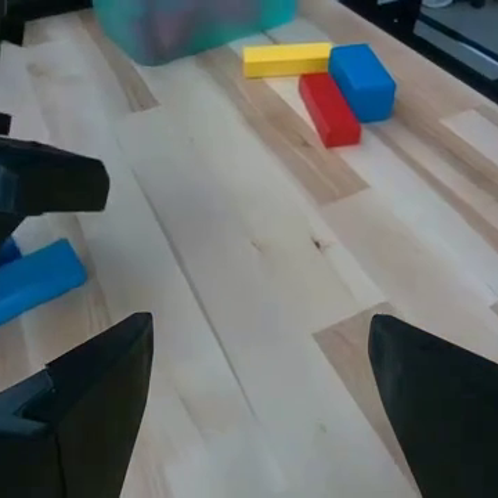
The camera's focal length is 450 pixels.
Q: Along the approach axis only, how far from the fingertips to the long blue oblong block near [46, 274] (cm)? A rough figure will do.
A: The long blue oblong block near [46, 274] is 12 cm ahead.
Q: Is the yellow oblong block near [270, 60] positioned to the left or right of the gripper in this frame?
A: Right.
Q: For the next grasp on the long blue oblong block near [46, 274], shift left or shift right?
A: Left for the long blue oblong block near [46, 274].
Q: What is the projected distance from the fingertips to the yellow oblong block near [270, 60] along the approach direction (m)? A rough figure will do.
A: Roughly 0.30 m ahead of the tips.
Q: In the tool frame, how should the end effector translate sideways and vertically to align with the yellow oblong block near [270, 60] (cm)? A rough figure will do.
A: The sideways and vertical offset from the gripper's axis to the yellow oblong block near [270, 60] is 3 cm right and 8 cm up.
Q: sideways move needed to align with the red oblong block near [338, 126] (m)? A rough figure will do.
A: Something like 0.07 m right.
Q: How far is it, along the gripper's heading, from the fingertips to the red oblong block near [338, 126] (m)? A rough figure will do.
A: Around 0.22 m forward.
